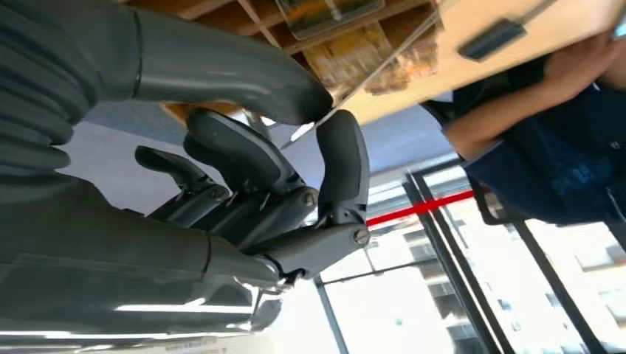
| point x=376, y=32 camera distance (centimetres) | 23 |
